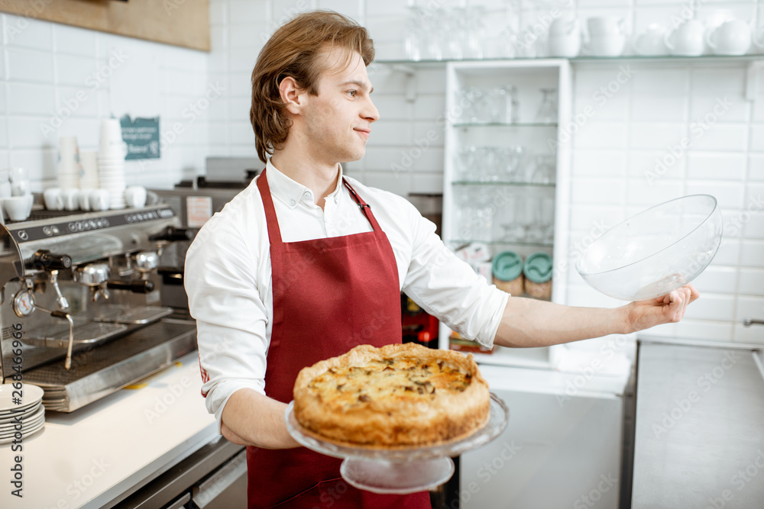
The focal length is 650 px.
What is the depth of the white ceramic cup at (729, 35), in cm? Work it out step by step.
Opposite edges: (707, 38), (751, 38)
Real size ≈ 16.5 cm
Apparent size = 751 − 707 = 44 px
Distance from the camera = focal length × real size ÷ apparent size = 650 × 16.5 ÷ 44 = 243.8 cm
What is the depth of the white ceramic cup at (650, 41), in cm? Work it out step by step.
Opposite edges: (633, 47), (666, 47)
Real size ≈ 12.9 cm
Apparent size = 666 − 633 = 33 px
Distance from the camera = focal length × real size ÷ apparent size = 650 × 12.9 ÷ 33 = 254.1 cm
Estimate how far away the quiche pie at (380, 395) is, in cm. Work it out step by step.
Opposite edges: (293, 403), (490, 393)
Real size ≈ 32.1 cm
Apparent size = √((490 − 293)² + (403 − 393)²) = 197 px
Distance from the camera = focal length × real size ÷ apparent size = 650 × 32.1 ÷ 197 = 105.9 cm
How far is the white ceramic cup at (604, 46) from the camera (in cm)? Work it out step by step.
Opposite edges: (588, 44), (624, 44)
Real size ≈ 14.4 cm
Apparent size = 624 − 588 = 36 px
Distance from the camera = focal length × real size ÷ apparent size = 650 × 14.4 ÷ 36 = 260.0 cm
